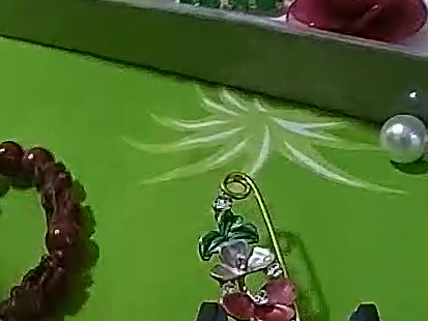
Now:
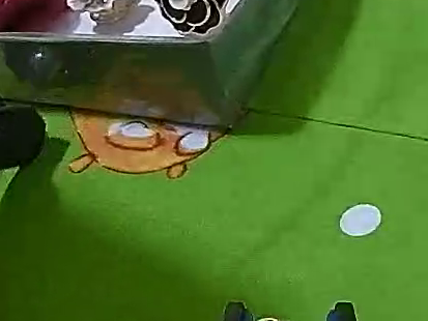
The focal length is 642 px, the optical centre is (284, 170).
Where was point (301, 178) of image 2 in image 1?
out of view
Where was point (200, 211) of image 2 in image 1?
out of view
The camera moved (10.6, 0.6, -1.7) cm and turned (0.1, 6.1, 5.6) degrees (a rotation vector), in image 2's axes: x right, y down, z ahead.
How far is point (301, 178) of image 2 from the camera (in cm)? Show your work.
Match in image 1: out of view, so can't triangulate
Depth ≈ 17.2 cm
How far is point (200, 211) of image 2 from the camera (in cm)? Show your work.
Match in image 1: out of view, so can't triangulate
Depth ≈ 16.9 cm
